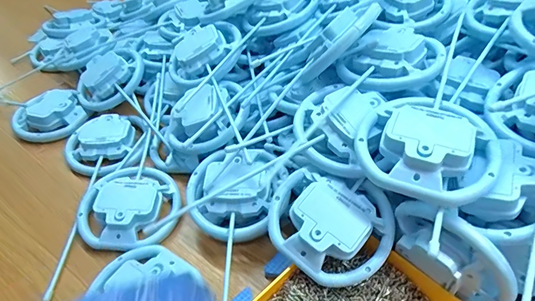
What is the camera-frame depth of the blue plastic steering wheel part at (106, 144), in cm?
45.7
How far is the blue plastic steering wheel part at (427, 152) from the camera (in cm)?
28.3
